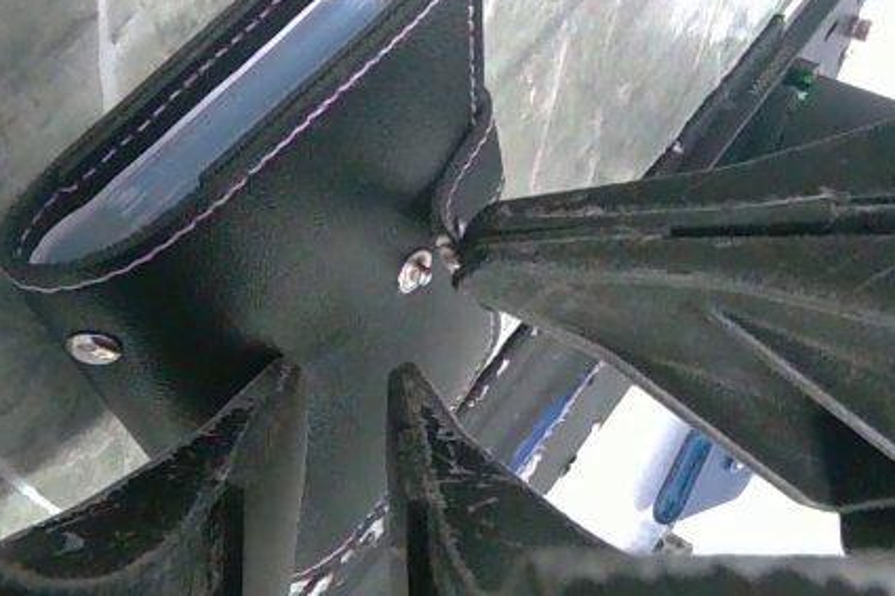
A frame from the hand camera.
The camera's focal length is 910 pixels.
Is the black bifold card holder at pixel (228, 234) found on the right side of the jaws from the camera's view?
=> no
